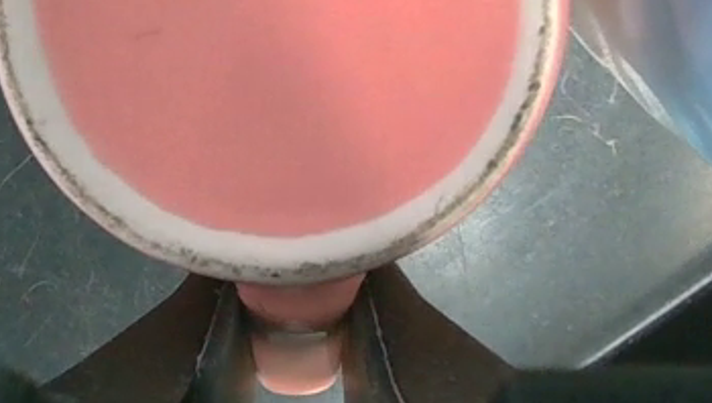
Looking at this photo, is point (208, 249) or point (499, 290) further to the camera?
point (499, 290)

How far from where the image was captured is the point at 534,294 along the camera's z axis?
0.242 meters

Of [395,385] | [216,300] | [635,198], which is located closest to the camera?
[395,385]

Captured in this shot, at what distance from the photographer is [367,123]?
0.089 m

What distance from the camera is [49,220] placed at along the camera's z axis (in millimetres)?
225

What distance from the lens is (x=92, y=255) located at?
0.756 ft

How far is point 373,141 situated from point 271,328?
0.036 metres

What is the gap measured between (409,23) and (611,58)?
10.6cm

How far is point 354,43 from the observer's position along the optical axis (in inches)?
3.41

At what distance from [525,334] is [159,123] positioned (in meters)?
0.178

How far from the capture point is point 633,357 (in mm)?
246

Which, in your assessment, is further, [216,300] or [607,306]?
[607,306]

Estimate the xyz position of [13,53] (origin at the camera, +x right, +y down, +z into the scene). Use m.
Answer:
(-0.035, -0.015, 0.088)

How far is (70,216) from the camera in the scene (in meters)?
0.225

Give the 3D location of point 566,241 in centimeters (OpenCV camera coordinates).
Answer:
(5.5, 1.0, 23.5)

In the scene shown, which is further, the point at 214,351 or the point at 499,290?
the point at 499,290

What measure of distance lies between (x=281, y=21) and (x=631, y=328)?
0.190 m

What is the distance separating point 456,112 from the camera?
0.292ft

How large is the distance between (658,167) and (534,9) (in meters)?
0.153

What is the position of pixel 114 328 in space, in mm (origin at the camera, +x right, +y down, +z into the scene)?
(-66, 34, 241)

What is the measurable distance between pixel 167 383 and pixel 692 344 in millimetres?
193

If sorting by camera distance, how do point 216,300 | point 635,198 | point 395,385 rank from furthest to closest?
point 635,198
point 216,300
point 395,385

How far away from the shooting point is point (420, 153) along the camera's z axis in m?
0.090
